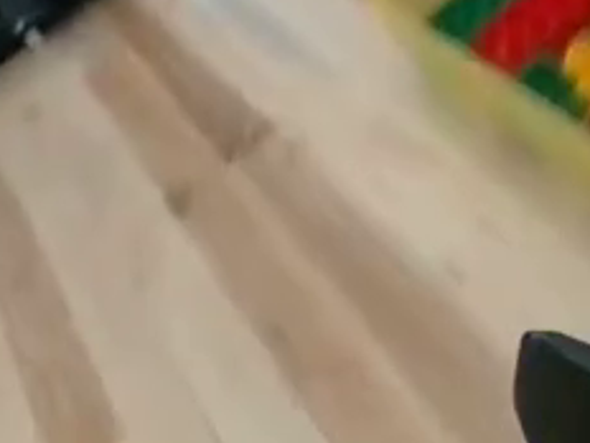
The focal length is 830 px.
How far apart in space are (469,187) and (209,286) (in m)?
0.147

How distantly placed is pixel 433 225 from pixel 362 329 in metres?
0.064

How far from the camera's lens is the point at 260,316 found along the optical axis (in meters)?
0.435

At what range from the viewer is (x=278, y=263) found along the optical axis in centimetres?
45.1

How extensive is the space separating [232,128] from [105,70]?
15.7cm

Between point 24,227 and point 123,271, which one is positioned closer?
point 123,271

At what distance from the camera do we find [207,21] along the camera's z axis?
604 mm

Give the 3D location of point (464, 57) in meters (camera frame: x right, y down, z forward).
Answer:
(0.073, -0.073, 0.384)

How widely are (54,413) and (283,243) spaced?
0.529ft

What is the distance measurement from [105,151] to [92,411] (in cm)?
19.9

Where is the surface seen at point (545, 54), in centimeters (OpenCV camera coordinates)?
(12.0, -8.1, 42.8)

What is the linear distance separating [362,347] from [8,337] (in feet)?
0.773

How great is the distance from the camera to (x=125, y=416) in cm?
43.4

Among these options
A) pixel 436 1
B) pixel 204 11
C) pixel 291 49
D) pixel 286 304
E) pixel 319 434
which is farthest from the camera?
pixel 204 11

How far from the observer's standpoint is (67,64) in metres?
0.656

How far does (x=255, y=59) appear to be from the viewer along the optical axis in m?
0.555

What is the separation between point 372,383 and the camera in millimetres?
389

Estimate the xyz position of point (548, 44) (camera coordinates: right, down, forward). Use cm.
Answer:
(12.2, -8.7, 43.0)

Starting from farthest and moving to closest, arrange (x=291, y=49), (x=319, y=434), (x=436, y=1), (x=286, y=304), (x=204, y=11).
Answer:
(x=204, y=11), (x=291, y=49), (x=436, y=1), (x=286, y=304), (x=319, y=434)

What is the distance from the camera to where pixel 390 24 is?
436 mm

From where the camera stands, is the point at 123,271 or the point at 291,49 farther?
the point at 291,49

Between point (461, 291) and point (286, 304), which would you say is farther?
point (286, 304)

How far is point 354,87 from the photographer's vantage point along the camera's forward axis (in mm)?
502
